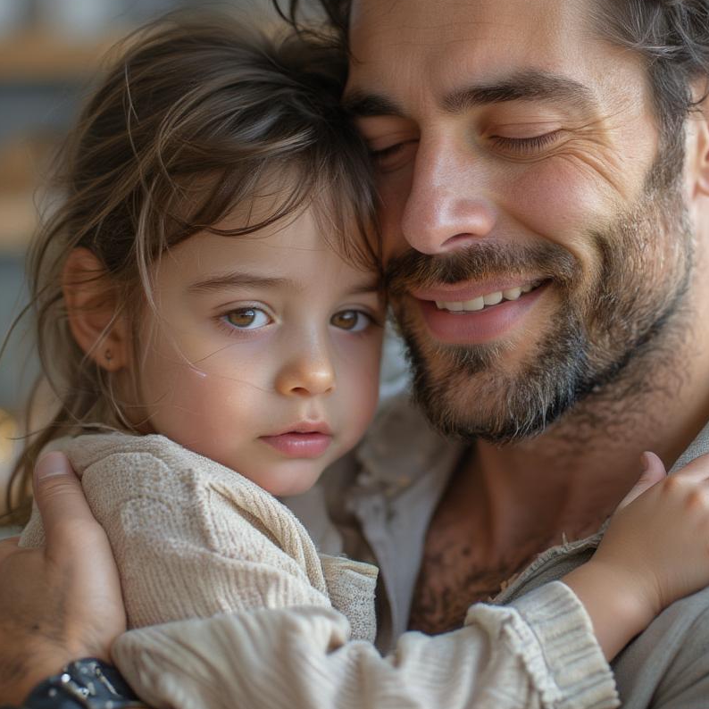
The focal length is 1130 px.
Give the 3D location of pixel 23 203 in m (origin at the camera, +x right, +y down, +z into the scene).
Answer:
(-1.13, -0.52, 3.87)

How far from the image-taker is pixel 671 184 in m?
1.55

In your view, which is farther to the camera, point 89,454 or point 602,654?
point 89,454

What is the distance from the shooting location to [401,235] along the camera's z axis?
1.48 metres

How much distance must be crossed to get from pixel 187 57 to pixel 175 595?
754 mm

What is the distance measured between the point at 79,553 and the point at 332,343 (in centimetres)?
43

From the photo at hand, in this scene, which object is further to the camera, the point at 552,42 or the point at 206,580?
the point at 552,42

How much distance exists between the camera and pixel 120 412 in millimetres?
1487

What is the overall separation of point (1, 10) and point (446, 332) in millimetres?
3060

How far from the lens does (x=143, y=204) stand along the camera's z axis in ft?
4.64

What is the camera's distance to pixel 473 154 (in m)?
1.43

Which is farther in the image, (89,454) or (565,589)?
(89,454)

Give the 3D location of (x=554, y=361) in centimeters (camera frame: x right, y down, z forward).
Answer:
(26, 1, 149)

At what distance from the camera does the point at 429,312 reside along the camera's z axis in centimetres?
153

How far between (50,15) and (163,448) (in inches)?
119

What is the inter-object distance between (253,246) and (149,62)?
1.23 ft

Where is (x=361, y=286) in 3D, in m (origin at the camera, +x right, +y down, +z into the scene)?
(0.01, -0.09, 1.47)

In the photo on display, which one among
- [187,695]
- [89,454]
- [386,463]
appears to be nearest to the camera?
[187,695]

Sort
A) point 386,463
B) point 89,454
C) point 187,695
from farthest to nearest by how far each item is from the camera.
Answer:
point 386,463
point 89,454
point 187,695

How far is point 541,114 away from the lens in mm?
1394

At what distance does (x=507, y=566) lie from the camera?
1.62 meters

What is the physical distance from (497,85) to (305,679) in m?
0.74

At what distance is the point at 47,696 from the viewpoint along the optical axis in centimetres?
110
